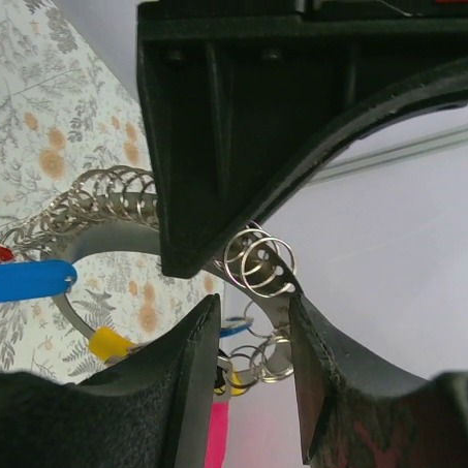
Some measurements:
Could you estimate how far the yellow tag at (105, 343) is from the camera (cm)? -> Roughly 19.4 centimetres.
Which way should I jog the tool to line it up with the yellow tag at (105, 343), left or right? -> Left.
